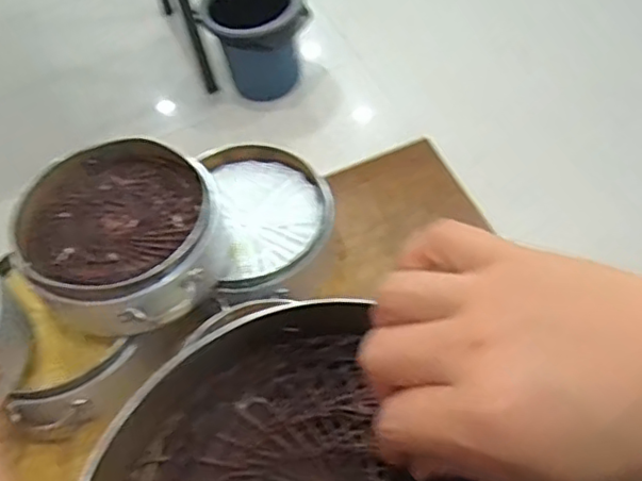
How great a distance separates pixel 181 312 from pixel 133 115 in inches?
57.49

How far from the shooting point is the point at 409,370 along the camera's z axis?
0.222 m

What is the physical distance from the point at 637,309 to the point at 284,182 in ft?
1.939

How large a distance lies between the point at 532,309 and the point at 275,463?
126 mm

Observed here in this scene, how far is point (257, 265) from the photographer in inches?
28.29

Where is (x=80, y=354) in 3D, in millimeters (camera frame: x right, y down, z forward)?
(-242, 116, 679)

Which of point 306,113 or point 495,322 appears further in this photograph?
point 306,113

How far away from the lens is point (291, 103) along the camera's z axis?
1.933m

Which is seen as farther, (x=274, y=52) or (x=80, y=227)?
(x=274, y=52)

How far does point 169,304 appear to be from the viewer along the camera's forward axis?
0.628m

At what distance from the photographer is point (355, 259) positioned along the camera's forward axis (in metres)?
0.759

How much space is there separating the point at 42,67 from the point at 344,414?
7.684ft

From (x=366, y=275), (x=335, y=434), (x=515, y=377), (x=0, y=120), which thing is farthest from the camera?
(x=0, y=120)

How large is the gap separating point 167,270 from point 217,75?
140.2cm

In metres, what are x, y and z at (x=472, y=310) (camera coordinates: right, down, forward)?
(0.049, 0.023, 0.212)

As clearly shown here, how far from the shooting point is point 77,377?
0.665 m

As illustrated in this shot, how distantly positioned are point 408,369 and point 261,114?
178.1 centimetres

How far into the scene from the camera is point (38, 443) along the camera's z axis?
2.228ft

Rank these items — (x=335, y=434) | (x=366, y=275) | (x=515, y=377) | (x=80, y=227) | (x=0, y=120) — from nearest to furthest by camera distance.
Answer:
1. (x=515, y=377)
2. (x=335, y=434)
3. (x=80, y=227)
4. (x=366, y=275)
5. (x=0, y=120)

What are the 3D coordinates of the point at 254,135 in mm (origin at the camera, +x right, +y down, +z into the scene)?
(-190, -304, 1918)

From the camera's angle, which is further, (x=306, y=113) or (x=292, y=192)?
(x=306, y=113)

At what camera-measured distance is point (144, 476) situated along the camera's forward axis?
273 mm

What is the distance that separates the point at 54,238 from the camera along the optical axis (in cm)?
65.2
